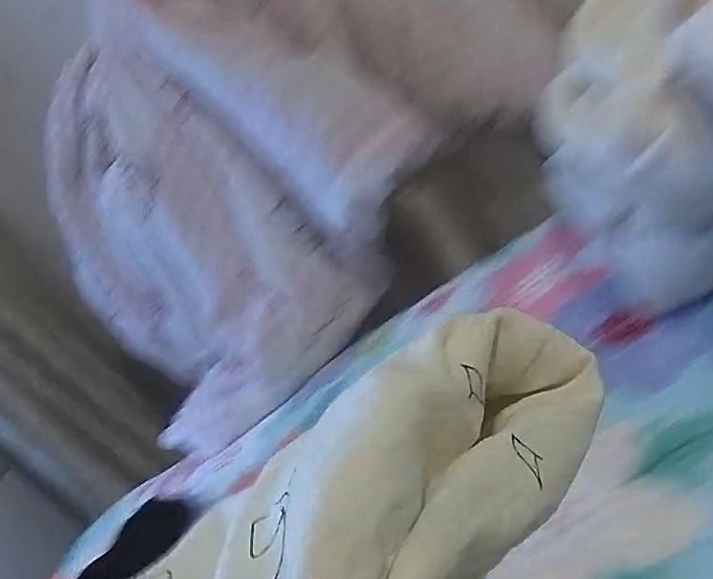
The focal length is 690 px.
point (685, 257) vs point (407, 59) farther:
Point (407, 59).
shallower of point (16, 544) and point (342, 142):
Point (342, 142).
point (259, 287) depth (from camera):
84.1cm.
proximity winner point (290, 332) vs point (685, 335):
Point (685, 335).
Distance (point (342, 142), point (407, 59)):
18.3cm.
